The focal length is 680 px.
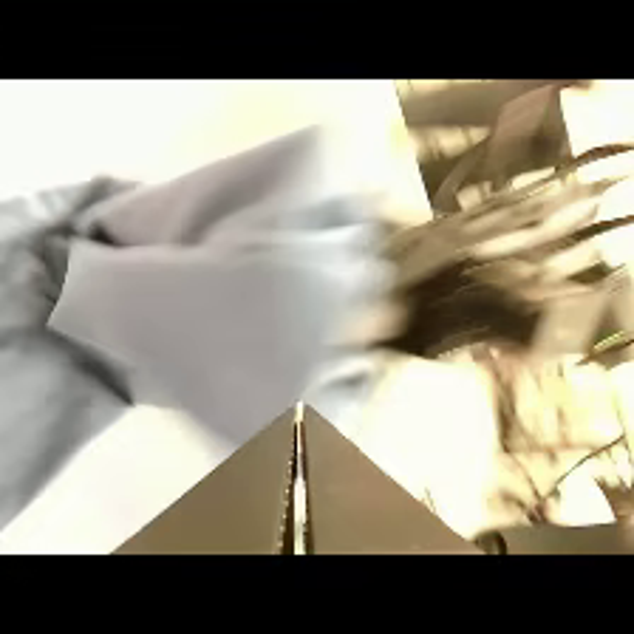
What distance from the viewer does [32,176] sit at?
1.652ft

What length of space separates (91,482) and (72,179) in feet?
0.772

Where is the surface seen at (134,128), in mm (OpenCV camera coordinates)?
(-143, -177, 603)

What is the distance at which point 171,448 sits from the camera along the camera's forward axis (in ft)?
1.915

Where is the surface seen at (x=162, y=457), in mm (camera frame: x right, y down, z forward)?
(-112, 109, 575)

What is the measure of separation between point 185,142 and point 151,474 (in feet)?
1.025

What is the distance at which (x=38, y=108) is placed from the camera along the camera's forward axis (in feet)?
1.722

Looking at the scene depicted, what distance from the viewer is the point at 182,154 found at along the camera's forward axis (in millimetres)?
647

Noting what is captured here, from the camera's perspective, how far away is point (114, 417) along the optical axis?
1.779ft

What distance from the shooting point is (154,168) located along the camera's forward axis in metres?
0.611

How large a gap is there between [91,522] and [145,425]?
0.299ft

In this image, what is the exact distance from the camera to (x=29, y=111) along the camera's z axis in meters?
0.518

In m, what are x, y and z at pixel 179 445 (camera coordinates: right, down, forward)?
(-0.101, 0.103, 0.591)

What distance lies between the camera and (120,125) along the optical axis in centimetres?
59.0

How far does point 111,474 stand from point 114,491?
1.3cm

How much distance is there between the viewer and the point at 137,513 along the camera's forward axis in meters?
0.543
